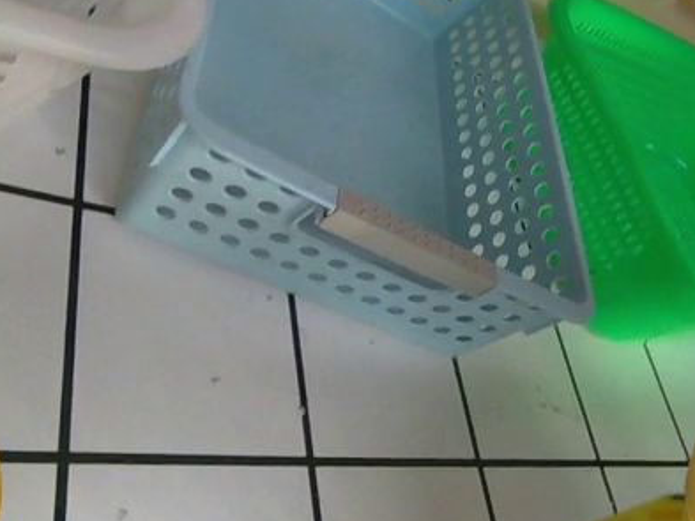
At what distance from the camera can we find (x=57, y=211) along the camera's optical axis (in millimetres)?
271

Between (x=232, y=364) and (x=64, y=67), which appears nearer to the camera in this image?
(x=64, y=67)

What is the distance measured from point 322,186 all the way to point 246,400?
0.097 metres

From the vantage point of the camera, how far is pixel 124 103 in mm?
315

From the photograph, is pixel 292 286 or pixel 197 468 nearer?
pixel 197 468

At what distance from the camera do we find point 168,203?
26.8 cm

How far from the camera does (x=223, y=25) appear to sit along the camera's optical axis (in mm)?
377

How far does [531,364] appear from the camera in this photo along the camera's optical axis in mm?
411

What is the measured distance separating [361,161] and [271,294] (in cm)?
11.4

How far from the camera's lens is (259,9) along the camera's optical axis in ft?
1.323

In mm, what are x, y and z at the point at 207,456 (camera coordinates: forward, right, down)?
(265, -52, 73)

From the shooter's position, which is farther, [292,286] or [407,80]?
[407,80]

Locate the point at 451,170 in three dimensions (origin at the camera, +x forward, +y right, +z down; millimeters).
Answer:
(437, 65, -57)

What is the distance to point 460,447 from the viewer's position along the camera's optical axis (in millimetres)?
347

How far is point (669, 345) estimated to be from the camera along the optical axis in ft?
1.722

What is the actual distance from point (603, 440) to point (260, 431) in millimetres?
233

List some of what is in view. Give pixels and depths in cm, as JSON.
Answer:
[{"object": "perforated light-blue plastic basket", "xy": [352, 80], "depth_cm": 42.8}]

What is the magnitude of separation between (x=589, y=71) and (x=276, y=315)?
0.825 feet
